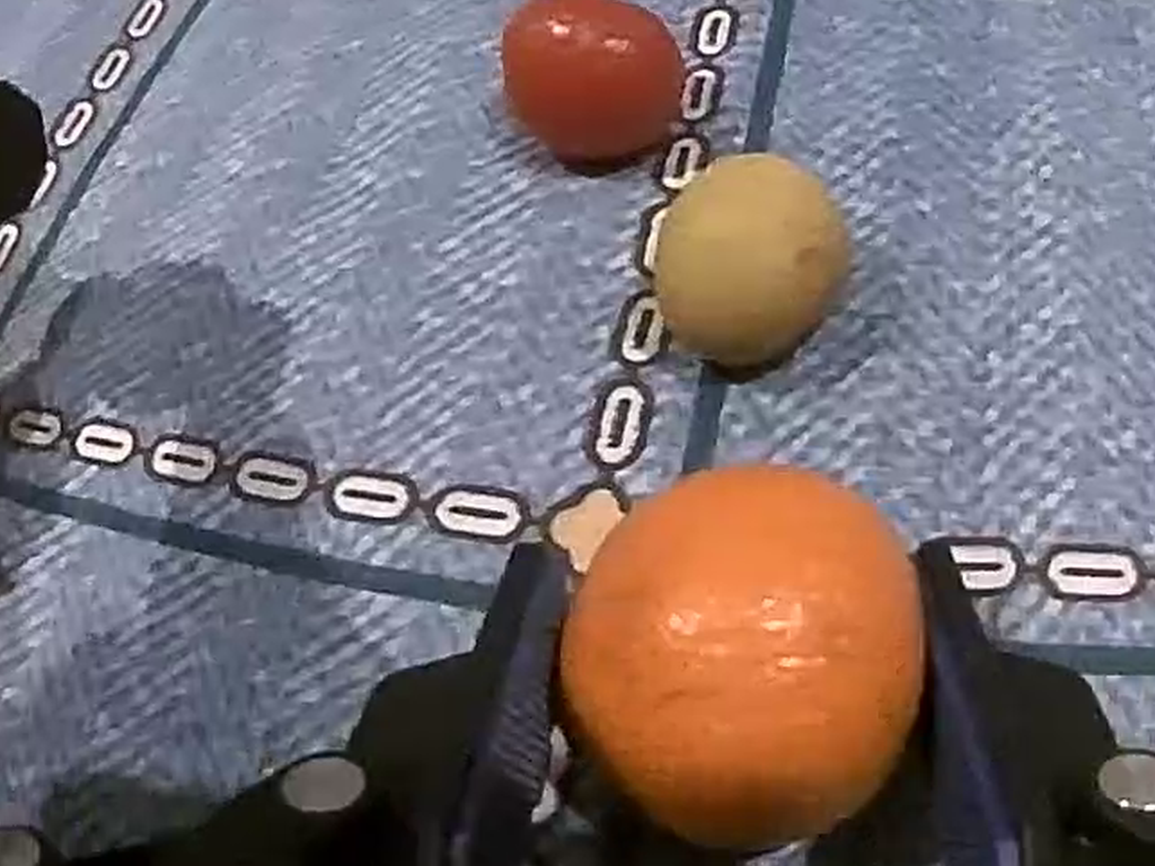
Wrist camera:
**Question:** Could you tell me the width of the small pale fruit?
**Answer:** Around 2.8 centimeters.

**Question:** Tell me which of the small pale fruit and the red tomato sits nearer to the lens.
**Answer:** The small pale fruit.

